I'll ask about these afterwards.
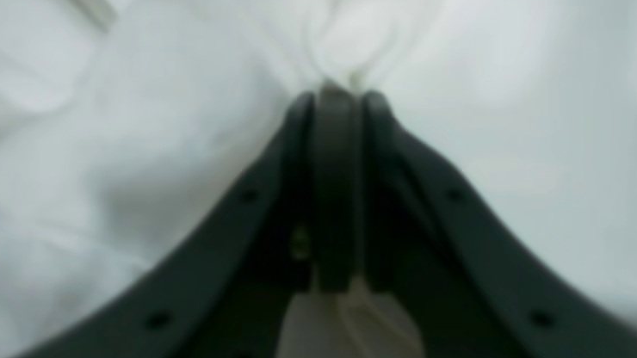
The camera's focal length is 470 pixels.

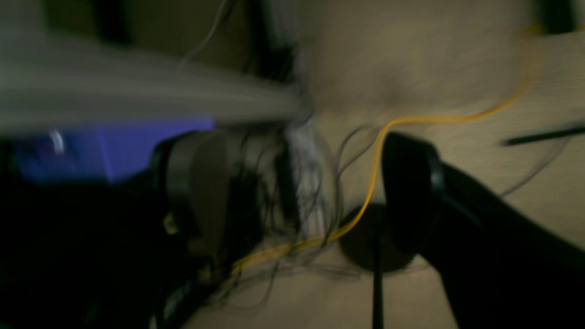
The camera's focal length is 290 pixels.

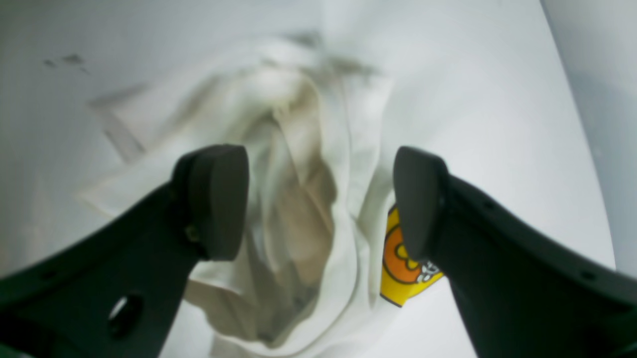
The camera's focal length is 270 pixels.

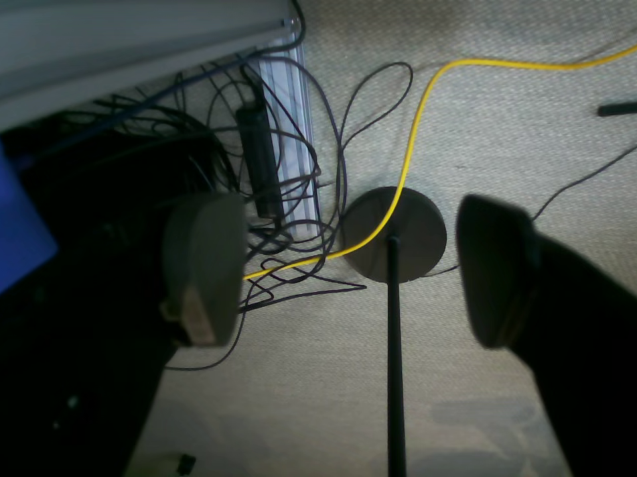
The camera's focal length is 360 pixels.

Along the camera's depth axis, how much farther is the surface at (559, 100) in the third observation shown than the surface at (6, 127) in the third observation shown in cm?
10.3

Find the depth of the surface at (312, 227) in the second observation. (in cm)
82.2

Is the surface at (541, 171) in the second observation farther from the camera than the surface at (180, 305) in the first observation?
Yes

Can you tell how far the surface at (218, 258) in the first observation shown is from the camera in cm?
7.1

